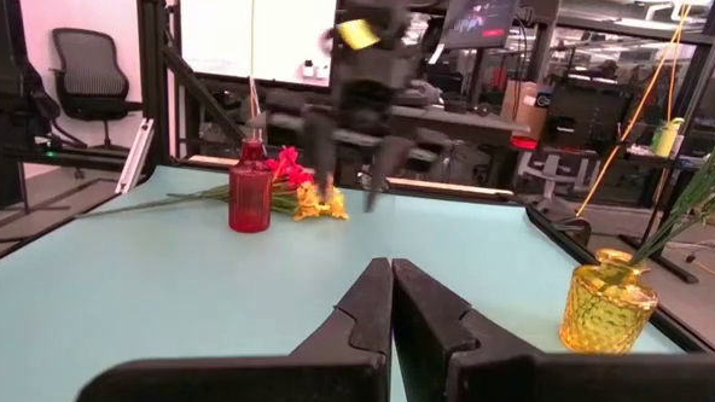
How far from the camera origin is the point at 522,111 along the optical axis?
2.467 metres

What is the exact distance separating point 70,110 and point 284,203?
3.586 meters

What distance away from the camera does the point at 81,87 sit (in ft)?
10.577

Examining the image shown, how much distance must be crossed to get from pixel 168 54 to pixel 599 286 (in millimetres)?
738

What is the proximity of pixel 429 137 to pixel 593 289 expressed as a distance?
0.212 meters

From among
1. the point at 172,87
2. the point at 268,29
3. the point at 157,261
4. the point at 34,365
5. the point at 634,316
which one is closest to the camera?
the point at 34,365

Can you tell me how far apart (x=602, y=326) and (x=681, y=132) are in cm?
325.7

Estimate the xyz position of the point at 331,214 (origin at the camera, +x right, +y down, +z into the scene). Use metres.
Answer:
(-0.043, 0.022, 0.652)

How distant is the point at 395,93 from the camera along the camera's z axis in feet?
1.214

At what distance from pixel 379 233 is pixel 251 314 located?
27.3 cm

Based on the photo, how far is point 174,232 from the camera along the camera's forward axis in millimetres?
533

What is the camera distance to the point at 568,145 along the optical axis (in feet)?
7.997

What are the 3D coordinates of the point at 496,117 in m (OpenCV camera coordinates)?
(0.434, -0.259, 1.219)

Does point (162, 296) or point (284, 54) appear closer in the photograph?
point (162, 296)

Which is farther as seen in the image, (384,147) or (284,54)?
(284,54)

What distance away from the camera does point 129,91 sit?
3433 mm

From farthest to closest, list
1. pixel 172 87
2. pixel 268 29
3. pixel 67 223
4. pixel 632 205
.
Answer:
pixel 632 205, pixel 268 29, pixel 172 87, pixel 67 223

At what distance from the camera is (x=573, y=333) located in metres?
0.388

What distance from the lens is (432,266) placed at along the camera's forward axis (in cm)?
52.9

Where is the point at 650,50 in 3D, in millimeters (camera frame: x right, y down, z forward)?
(2518, -1299, 3343)

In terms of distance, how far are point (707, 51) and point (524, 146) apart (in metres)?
2.328

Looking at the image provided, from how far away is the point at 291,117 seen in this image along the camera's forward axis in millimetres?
375

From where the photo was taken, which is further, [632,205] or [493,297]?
[632,205]
